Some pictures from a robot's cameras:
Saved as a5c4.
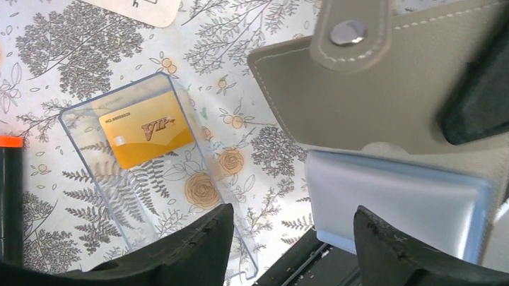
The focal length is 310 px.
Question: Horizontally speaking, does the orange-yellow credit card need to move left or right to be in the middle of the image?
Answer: right

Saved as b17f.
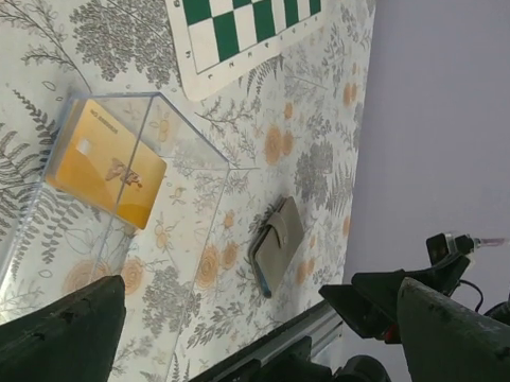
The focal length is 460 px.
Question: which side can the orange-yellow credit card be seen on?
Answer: left

